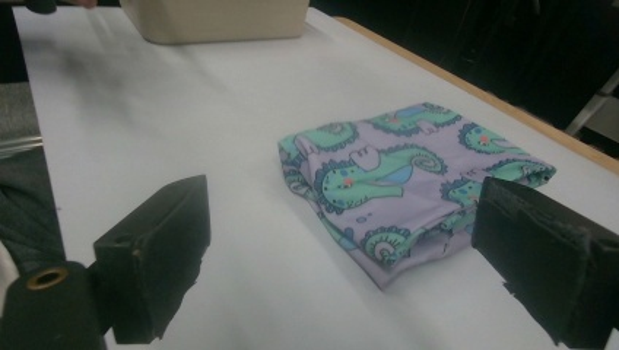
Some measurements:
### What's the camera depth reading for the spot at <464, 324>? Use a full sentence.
The camera sees the spot at <464, 324> at a depth of 19.0 centimetres.

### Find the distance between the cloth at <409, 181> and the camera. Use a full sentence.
The range from the camera to the cloth at <409, 181> is 23.5 centimetres.

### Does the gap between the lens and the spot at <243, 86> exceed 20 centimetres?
Yes.

